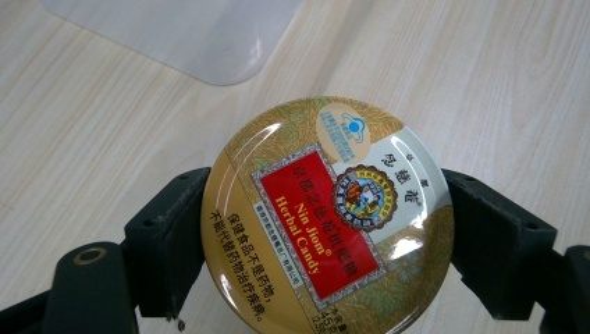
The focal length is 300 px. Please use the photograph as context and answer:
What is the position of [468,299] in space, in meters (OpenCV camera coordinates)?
(0.093, 0.071, 0.161)

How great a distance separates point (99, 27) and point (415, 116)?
0.717 ft

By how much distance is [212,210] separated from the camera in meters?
0.08

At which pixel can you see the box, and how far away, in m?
(202, 35), 0.202 m

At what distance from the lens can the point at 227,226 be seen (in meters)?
0.08

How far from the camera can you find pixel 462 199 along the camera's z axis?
83 mm

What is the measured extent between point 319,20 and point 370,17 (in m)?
0.04

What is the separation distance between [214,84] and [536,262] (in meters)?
0.18

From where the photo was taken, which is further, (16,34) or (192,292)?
(16,34)

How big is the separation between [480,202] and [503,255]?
1.3 cm

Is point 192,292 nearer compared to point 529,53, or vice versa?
point 192,292

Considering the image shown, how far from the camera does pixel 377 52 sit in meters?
0.20

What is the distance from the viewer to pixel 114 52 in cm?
20.0

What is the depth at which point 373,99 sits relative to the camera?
0.19 m

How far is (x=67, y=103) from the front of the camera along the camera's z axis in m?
0.19

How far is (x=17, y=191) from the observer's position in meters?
0.18

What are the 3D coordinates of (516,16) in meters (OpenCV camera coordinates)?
(0.150, -0.103, 0.203)

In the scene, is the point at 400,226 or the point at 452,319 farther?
the point at 452,319
